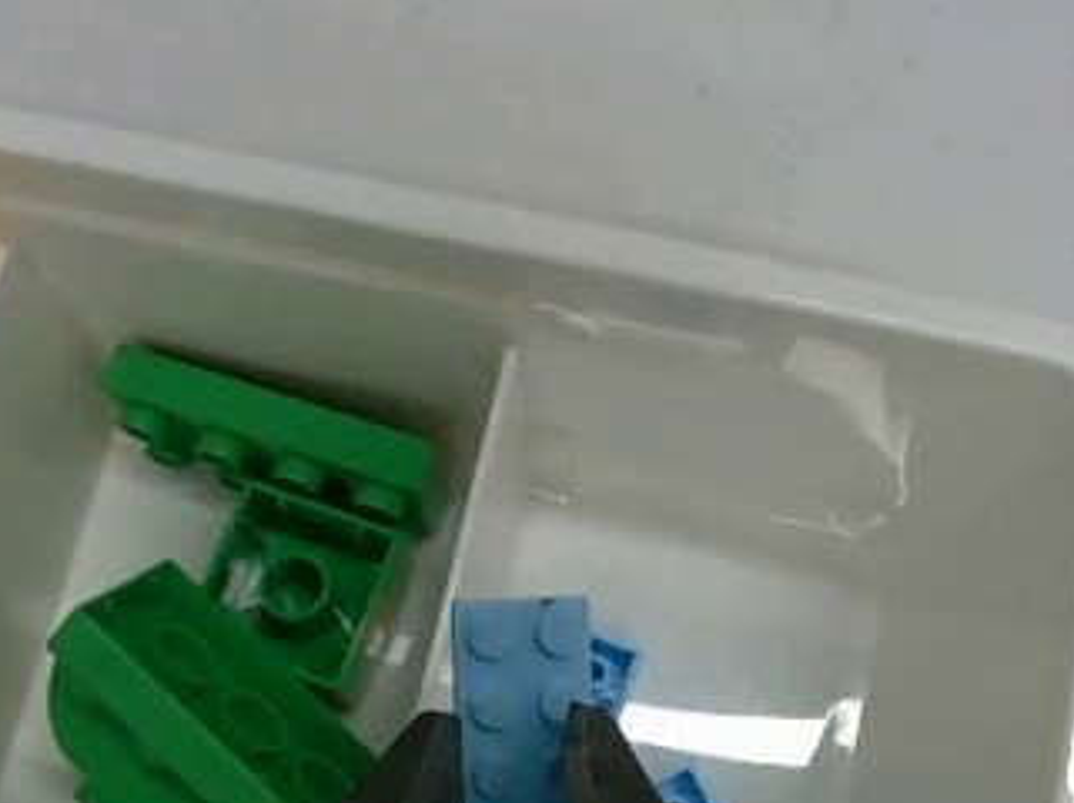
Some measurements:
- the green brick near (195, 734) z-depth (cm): 20.7
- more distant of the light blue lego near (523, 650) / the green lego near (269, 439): green lego
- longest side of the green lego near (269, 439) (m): 0.065
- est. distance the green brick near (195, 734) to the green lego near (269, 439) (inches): 2.3
